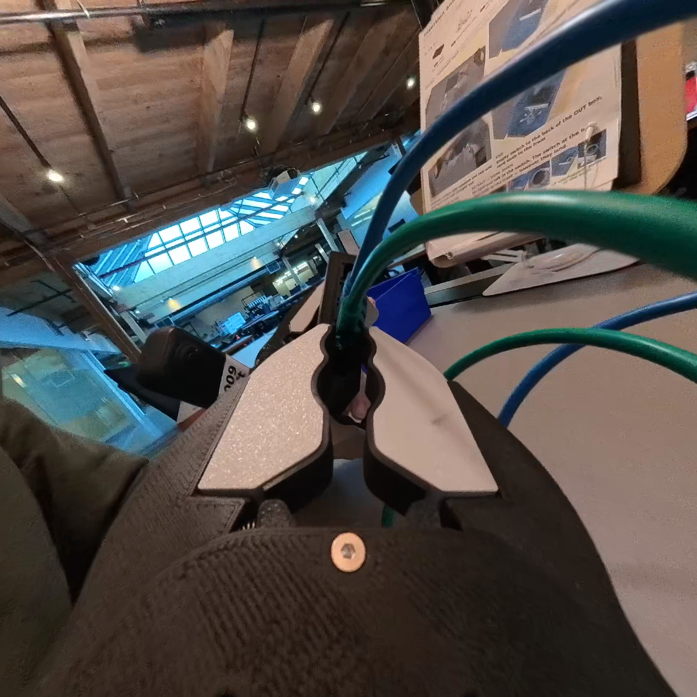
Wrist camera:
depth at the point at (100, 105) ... 267.6 centimeters
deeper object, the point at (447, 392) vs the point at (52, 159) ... the point at (52, 159)
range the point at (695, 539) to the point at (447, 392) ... 15.0 centimeters
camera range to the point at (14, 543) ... 21.3 centimeters
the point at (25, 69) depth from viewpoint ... 237.4 centimeters
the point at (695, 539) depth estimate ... 13.1 centimeters
